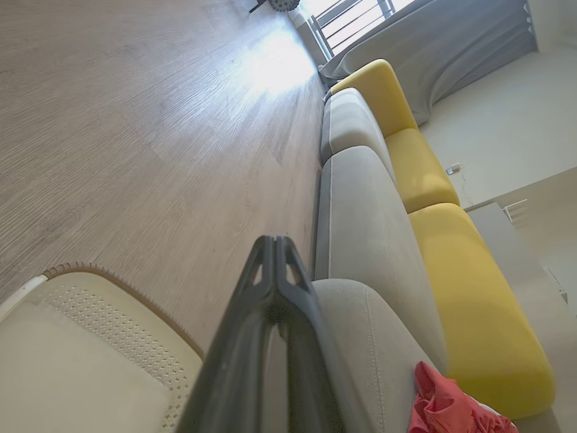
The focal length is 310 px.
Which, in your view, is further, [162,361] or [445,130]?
[445,130]

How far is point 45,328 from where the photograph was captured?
1.253ft

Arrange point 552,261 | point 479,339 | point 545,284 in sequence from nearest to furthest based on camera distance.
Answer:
point 479,339
point 545,284
point 552,261

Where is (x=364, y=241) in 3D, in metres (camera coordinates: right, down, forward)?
(0.271, 0.089, 1.122)

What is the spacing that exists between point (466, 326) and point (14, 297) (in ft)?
4.70

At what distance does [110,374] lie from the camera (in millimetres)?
424

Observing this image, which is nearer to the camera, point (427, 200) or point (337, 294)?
point (337, 294)

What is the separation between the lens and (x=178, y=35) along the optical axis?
1075 millimetres

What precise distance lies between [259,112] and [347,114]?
0.94 m

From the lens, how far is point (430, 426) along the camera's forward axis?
480 millimetres

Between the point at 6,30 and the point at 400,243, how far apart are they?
1219mm

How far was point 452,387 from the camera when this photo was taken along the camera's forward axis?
520 mm

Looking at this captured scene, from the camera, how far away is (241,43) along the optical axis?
5.237 feet

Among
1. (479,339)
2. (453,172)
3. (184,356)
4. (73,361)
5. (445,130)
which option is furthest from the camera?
(445,130)

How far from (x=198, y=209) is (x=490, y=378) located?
1.17 m

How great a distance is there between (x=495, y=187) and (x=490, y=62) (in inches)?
79.22

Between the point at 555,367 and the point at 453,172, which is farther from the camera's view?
the point at 453,172

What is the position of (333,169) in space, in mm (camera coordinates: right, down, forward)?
(240, -258, 1676)

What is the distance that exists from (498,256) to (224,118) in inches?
65.92

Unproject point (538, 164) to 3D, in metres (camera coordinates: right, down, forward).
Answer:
(1.712, -0.355, 2.087)

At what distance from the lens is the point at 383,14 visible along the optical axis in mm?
3349

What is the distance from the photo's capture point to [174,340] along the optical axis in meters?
0.45

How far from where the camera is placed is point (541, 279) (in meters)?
1.55
